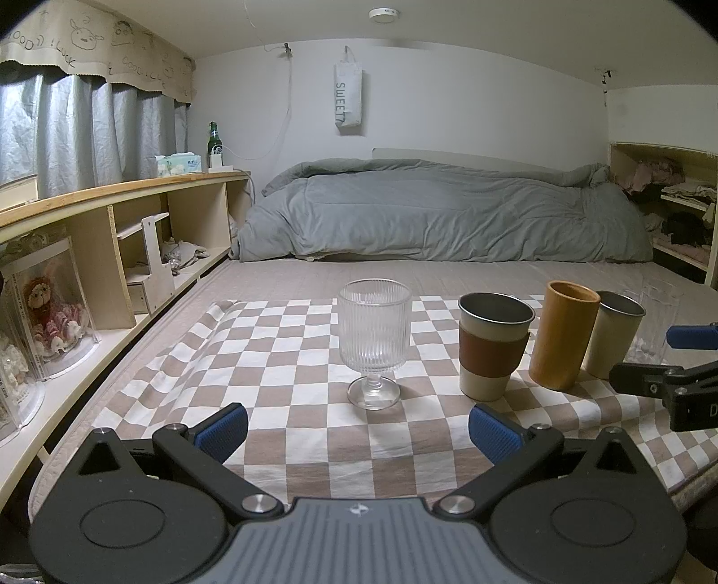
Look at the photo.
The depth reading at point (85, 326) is 19.2 inches.
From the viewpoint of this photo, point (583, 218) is 48.5 inches away.
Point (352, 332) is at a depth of 12.5 inches.
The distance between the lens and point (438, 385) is 15.2 inches.
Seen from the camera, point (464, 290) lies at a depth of 35.4 inches.
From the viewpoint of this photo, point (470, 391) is 14.1 inches away.
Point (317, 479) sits 11.3 inches from the camera.
